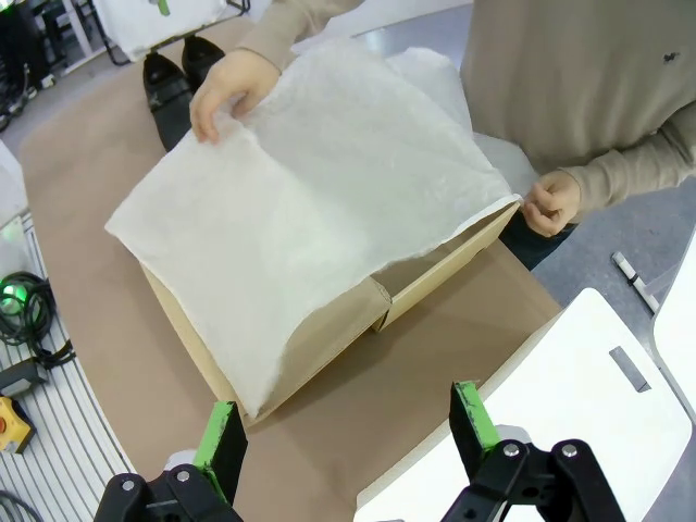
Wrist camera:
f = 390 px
**Depth of the spot at (552, 23) from the viewer? No need to be exact. Write numbers in words.**
thirty-eight centimetres

**Please tell me the depth of the box at (326, 336) as seen from the camera. No need to be exact. Write numbers in words.**
forty centimetres

**How far is it from the spot at (362, 481) over to the box at (326, 336)? No need to be exact. Write numbers in words.**
eighteen centimetres

**Tell me how far into the scene the spot at (378, 375) sits, measured from the camera. No need to be exact. Write numbers in words.**
forty-seven centimetres

**Which is the closer of the two, the spot at (35, 208) or the spot at (362, 481)?**
the spot at (362, 481)

